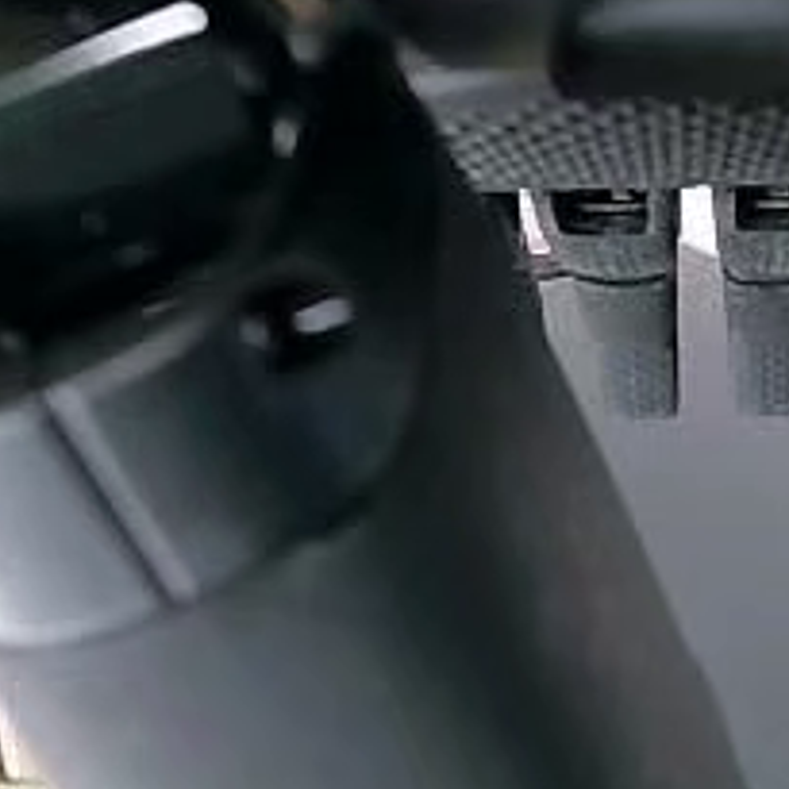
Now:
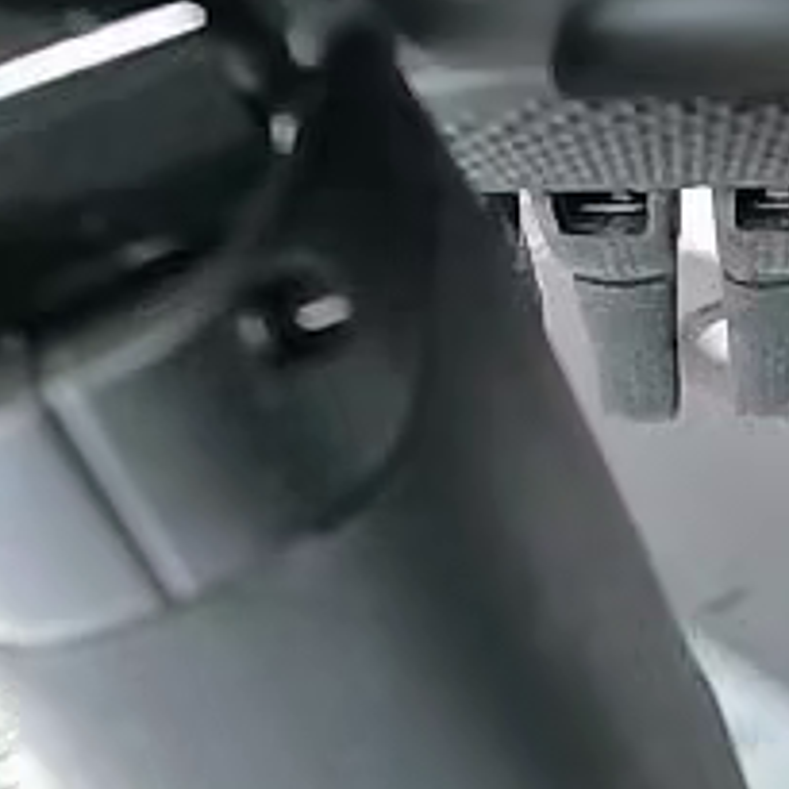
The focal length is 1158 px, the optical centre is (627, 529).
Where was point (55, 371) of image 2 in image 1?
on the gripper
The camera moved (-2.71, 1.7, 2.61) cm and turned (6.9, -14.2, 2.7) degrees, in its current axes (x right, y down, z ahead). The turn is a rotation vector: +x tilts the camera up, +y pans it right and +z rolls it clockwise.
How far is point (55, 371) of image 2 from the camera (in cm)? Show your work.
Same point in image 1: it moves with the camera, so can't triangulate
Depth ≈ 4.9 cm
